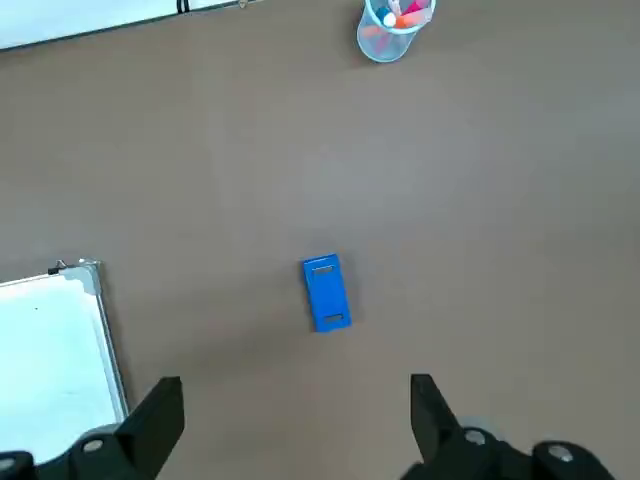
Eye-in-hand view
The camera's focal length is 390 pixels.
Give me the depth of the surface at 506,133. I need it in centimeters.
58.7

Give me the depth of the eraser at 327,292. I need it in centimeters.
55.9

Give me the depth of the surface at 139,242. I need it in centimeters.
57.8

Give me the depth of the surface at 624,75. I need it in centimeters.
58.7

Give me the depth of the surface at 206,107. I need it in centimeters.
57.2

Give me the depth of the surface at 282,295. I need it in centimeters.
58.8

